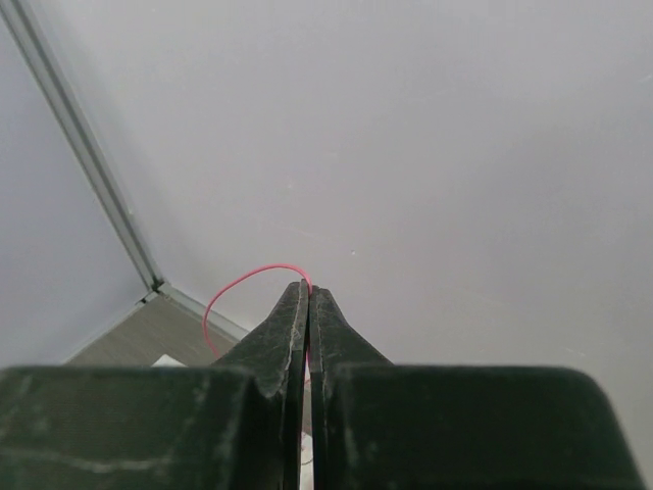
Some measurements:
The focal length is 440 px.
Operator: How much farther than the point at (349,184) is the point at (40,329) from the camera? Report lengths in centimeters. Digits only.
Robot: 32.8
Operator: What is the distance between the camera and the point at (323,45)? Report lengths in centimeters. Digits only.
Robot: 31.0
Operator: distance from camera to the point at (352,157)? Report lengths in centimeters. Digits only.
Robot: 35.1
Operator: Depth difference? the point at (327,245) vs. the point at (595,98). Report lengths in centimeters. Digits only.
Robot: 21.2
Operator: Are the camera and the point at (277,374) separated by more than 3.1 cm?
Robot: yes
